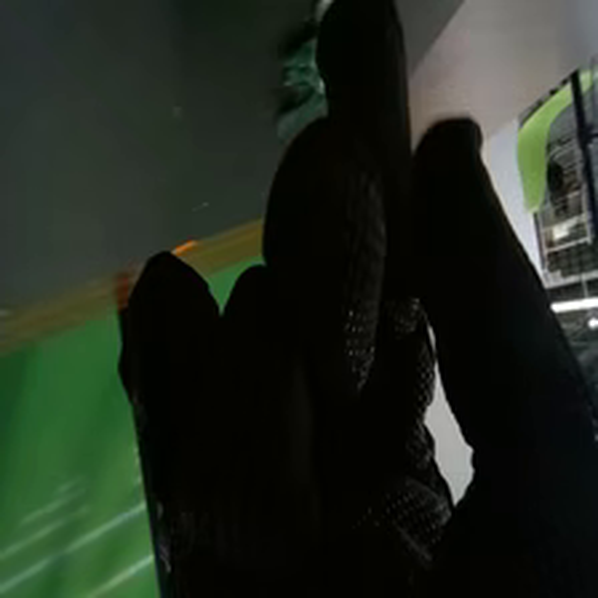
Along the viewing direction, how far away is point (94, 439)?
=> 114.6 cm
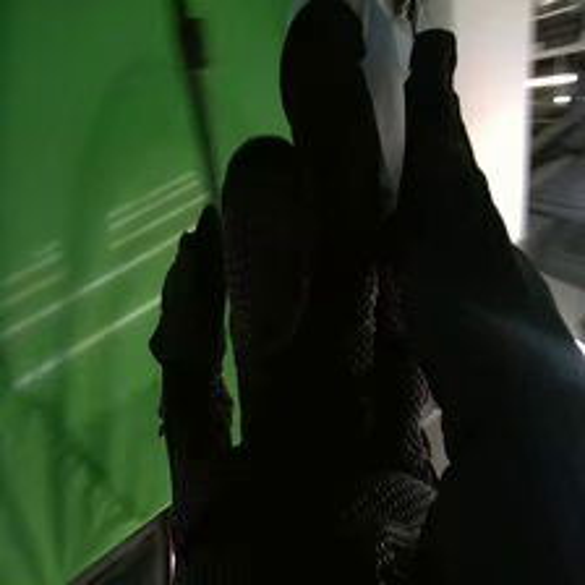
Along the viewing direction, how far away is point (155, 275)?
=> 123.4 cm
